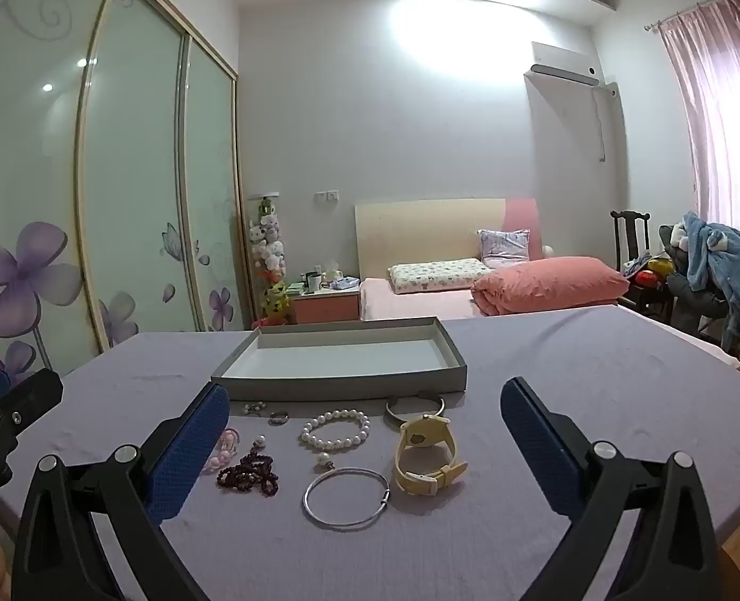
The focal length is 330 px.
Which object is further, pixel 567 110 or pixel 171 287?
pixel 567 110

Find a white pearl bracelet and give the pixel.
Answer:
[336,430]

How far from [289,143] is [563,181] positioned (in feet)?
7.63

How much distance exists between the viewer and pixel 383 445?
0.998 ft

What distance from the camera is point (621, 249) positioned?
7.141 feet

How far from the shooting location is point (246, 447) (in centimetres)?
30.2

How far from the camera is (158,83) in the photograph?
1129 mm

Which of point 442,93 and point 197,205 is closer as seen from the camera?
point 197,205

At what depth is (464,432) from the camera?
0.31 metres

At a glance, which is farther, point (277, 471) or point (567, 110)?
point (567, 110)

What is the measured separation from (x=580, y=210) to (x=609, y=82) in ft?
4.96

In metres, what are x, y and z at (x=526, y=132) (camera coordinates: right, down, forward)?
(1.323, -1.400, 2.273)

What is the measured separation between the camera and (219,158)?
1966mm

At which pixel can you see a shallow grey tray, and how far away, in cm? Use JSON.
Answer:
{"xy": [345, 380], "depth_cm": 37.9}

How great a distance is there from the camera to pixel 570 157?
231.8cm

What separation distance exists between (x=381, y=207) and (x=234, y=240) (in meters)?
1.12

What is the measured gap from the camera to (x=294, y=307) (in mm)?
2291

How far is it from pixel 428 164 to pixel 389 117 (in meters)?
0.49

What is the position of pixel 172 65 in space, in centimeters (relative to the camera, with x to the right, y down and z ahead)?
(-109.7, -130.1, 121.9)
